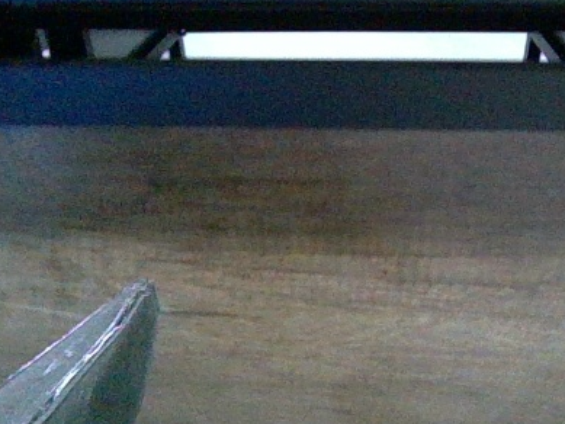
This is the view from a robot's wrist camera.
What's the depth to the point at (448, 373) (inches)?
10 inches

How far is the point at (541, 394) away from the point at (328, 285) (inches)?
5 inches

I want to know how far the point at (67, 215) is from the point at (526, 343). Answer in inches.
8 inches

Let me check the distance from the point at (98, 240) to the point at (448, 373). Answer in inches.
7 inches

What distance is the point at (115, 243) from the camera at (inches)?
10 inches

